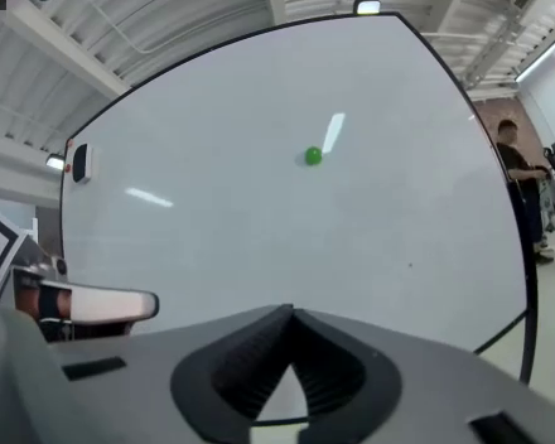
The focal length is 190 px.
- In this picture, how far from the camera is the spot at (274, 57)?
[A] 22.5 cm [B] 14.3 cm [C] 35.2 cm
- [C] 35.2 cm
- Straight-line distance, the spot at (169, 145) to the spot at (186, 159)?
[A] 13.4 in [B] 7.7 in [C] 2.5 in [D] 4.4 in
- [C] 2.5 in
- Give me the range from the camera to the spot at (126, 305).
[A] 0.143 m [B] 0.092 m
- [A] 0.143 m
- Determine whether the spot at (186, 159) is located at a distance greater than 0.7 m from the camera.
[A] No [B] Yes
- [A] No
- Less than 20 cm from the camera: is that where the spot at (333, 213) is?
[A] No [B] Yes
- [A] No
